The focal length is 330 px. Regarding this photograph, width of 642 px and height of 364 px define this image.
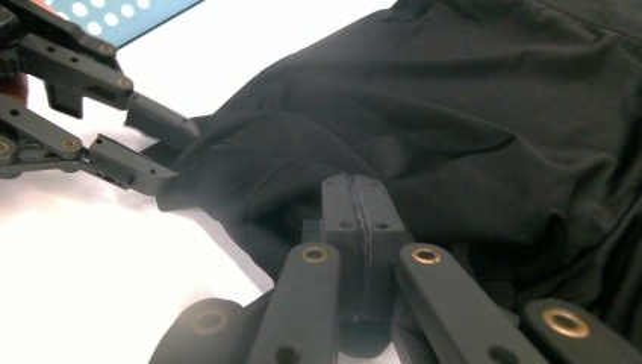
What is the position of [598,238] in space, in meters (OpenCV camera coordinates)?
(0.097, 0.020, 0.114)

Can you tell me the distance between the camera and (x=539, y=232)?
10.6 centimetres

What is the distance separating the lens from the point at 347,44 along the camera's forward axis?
220 mm

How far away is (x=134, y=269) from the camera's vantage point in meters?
0.16

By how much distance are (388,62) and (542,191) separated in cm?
12.2

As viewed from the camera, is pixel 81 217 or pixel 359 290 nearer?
pixel 359 290

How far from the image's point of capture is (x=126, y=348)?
14.3cm

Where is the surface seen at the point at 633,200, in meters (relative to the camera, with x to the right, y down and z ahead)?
(0.119, 0.007, 0.124)

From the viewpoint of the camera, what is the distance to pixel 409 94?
18.7 centimetres

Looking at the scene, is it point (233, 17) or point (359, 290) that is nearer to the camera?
point (359, 290)

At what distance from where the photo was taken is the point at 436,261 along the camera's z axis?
6.6 centimetres

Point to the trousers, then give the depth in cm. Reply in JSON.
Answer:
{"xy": [455, 137], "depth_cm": 14.8}

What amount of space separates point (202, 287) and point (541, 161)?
15.1 centimetres

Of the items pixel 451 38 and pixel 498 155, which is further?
pixel 451 38

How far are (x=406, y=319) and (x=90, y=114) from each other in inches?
10.57

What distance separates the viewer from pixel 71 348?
148 millimetres

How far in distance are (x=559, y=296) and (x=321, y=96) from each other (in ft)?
0.48

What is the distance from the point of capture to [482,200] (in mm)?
118
